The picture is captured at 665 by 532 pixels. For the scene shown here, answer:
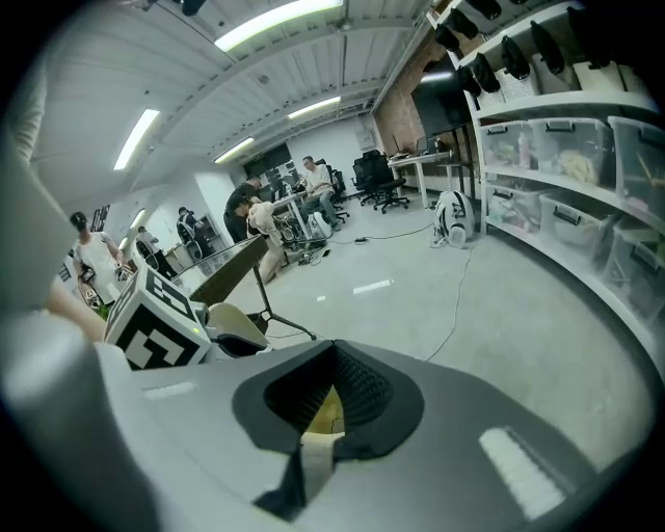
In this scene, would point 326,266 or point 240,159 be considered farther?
point 240,159

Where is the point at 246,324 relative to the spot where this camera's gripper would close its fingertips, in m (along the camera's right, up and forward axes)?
(-0.189, -0.080, 0.198)

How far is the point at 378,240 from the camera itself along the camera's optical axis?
1696 mm

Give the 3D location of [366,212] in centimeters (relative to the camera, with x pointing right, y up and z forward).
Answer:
(57.7, 99.0, 287.6)

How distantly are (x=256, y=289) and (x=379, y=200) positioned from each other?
10.151 feet

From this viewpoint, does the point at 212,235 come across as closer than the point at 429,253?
No

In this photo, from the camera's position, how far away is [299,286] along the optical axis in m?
1.45

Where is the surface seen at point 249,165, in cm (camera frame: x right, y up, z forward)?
(-269.6, 308.5, 405.5)

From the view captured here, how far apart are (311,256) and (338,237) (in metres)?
0.54

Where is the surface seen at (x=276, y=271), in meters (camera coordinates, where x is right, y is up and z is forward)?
(-0.731, -0.093, 1.859)

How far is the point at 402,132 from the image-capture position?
2.72 m

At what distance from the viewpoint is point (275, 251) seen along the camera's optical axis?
1.74 meters

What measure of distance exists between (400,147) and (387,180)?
5.352 feet

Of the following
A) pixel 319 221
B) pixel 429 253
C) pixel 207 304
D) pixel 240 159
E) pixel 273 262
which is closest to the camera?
pixel 207 304

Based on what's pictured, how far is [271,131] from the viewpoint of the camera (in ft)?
10.61

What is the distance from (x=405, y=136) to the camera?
8.801ft

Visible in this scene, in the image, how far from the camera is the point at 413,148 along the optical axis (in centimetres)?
264.3

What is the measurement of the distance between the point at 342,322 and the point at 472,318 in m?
0.71

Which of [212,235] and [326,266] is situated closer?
[326,266]

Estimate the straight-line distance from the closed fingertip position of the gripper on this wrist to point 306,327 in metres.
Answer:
0.96

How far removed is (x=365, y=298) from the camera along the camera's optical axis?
102.2cm

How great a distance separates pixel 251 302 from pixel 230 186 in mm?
4246

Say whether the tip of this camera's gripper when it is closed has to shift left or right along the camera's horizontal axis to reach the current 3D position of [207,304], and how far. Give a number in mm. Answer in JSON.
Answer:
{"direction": "left", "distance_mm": 282}

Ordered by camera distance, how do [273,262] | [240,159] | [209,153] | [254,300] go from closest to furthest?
[254,300] → [273,262] → [209,153] → [240,159]

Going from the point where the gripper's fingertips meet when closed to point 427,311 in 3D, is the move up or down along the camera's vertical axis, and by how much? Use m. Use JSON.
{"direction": "down", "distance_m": 0.204}

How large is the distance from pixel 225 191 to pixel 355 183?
378.7 centimetres

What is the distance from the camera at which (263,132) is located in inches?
122.80
